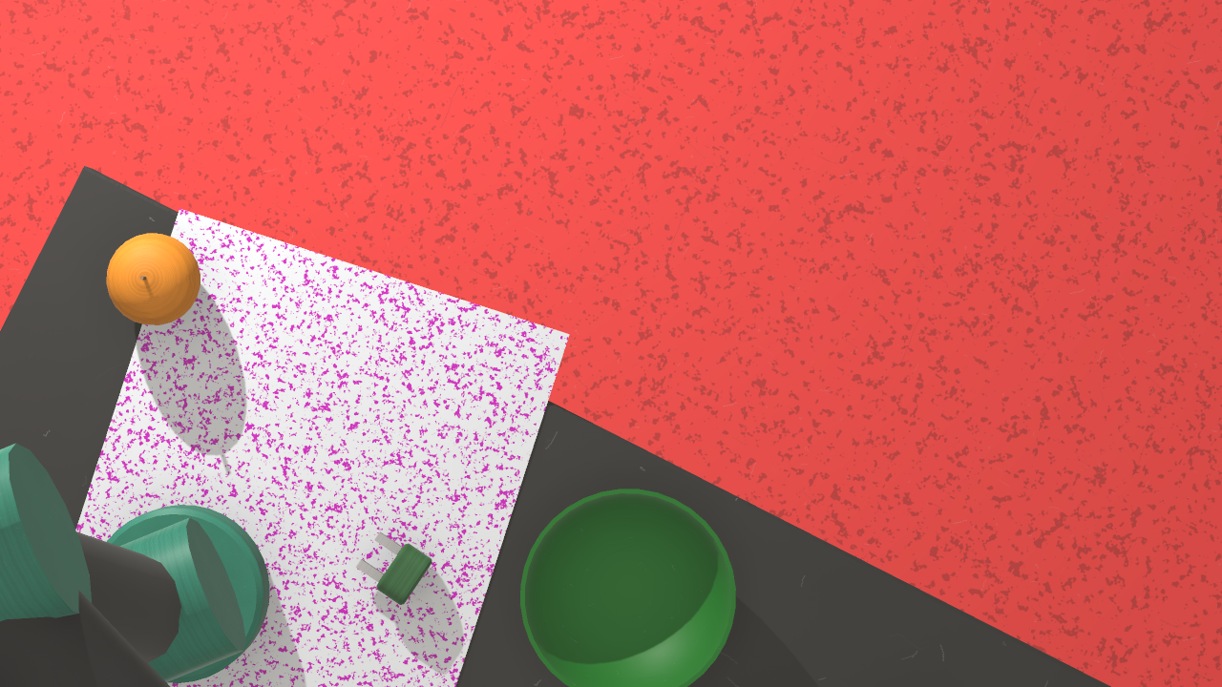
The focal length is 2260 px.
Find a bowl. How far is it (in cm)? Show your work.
Pixel: (627, 593)
Endpoints: (520, 587), (735, 587)
Size in the image = 735 − 520 = 215 px
Real size ≈ 14.1 cm
Distance from the camera = focal length × real size ÷ size in the image = 2260 × 14.1 ÷ 215 = 148.2 cm
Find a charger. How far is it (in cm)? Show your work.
Pixel: (398, 570)
Endpoints: (377, 589), (407, 544)
Size in the image = √((407 − 377)² + (589 − 544)²) = 54 px
Real size ≈ 3.6 cm
Distance from the camera = focal length × real size ÷ size in the image = 2260 × 3.6 ÷ 54 = 150.7 cm
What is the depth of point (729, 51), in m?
2.21
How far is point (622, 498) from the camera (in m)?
1.49
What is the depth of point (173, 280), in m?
1.47
